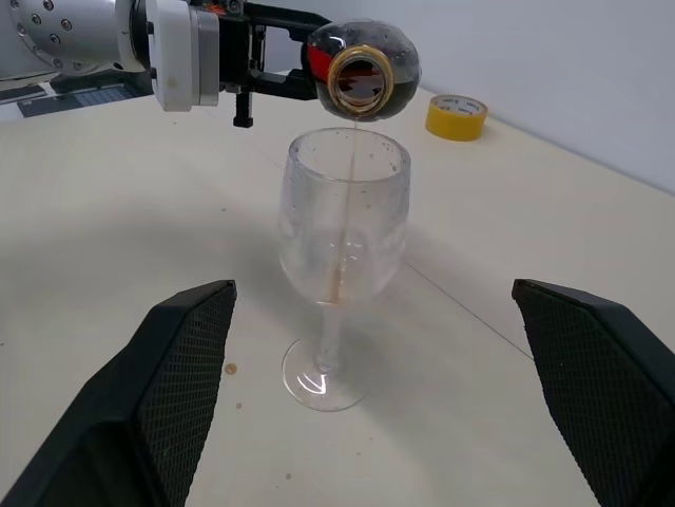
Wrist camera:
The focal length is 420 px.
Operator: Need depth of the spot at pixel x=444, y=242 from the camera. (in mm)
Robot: 437 mm
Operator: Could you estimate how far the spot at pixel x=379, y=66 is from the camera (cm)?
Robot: 20.2 cm
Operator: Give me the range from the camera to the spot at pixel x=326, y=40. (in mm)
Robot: 209 mm
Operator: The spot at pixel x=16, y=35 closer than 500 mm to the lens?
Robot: yes
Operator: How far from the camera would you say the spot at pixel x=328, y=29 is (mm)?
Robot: 214 mm
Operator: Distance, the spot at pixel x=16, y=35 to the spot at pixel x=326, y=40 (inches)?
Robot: 7.3 in
